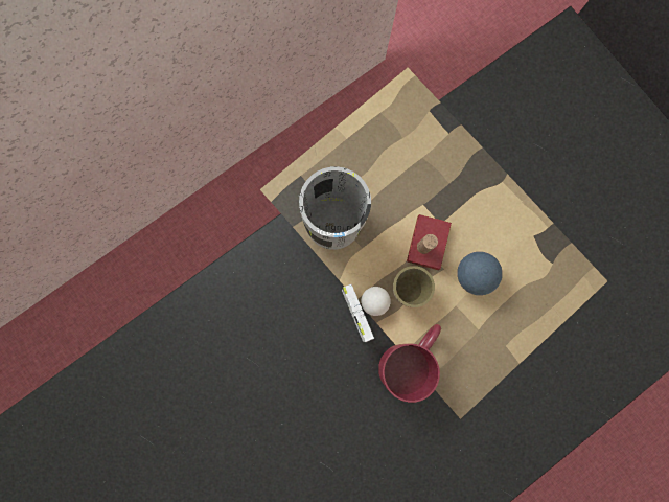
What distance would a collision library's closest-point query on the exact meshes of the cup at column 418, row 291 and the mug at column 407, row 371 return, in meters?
Approximately 0.03m.

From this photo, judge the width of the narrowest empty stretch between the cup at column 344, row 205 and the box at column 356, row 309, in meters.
Approximately 0.05m.

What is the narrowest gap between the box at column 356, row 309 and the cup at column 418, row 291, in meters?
Approximately 0.05m.

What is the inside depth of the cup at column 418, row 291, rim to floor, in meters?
Approximately 0.05m.

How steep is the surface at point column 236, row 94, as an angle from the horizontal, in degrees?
Approximately 90 deg.

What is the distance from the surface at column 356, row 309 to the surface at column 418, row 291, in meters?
Approximately 0.11m.

